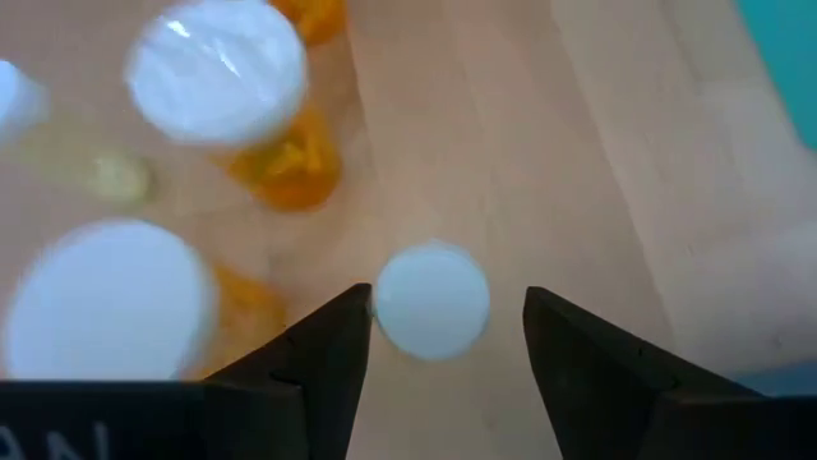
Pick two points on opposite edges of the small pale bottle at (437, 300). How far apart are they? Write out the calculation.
Actual size ≈ 2.6 cm
Opposite edges: (375, 300), (489, 300)
Size in pixels = 489 − 375 = 114 px
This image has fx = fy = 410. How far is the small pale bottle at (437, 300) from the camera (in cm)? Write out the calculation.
Depth = focal length × actual size / size in pixels = 410 × 2.6 / 114 = 9.4 cm
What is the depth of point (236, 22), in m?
0.112
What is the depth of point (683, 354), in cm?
14.3
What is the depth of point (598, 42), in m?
0.186
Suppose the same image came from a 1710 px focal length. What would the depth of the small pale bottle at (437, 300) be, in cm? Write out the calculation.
Depth = focal length × actual size / size in pixels = 1710 × 2.6 / 114 = 39.0 cm
